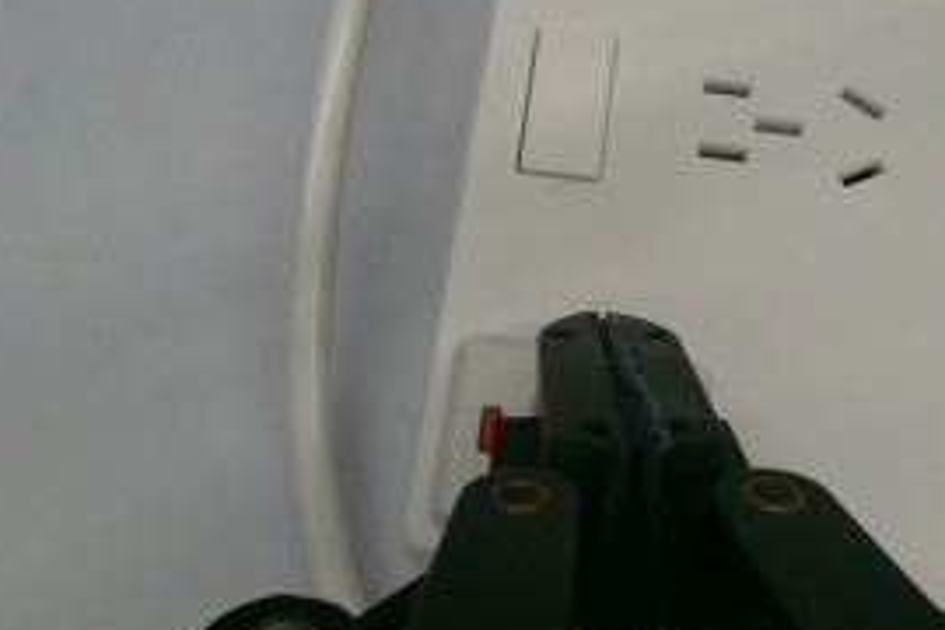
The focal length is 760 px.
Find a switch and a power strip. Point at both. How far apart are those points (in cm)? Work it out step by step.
Switch: at (561, 148), depth ≈ 12.4 cm
Power strip: at (722, 187), depth ≈ 12.3 cm
Gap in the image plane ≈ 2.7 cm
Depth gap = 12.4 − 12.3 = 0.1 cm
Total distance = √(gap in the image plane² + depth gap²) = √(2.7² + 0.1²) = 2.7 cm
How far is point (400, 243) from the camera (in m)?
0.145
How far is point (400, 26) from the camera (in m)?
0.159
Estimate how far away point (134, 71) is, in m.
0.155
